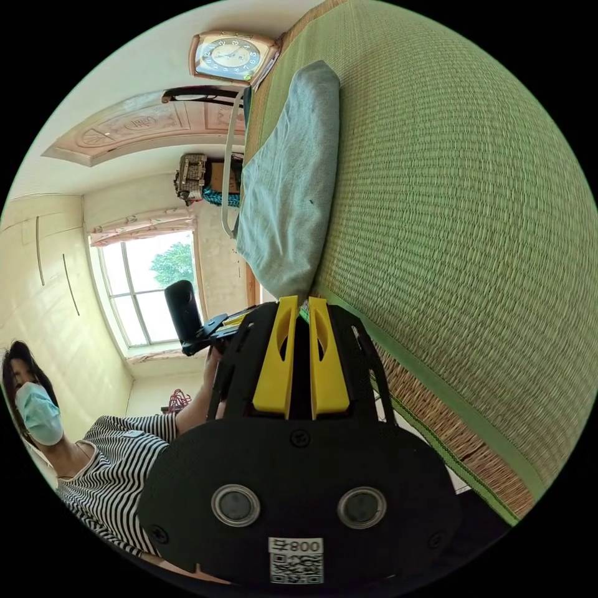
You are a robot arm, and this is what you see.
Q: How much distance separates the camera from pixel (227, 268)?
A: 280.9 cm
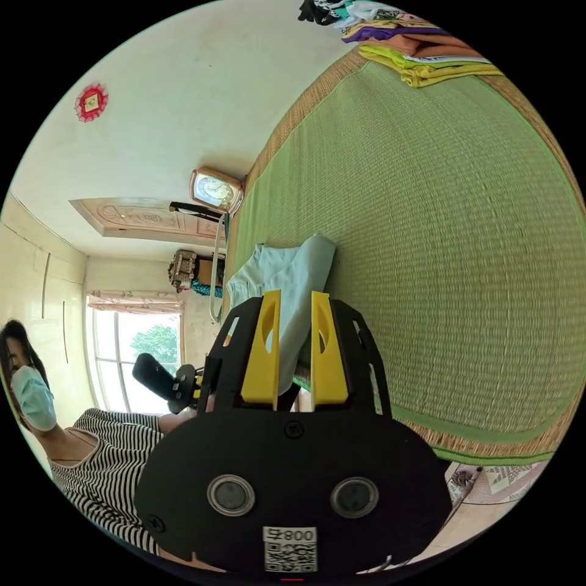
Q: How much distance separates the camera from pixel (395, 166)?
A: 17.0 cm
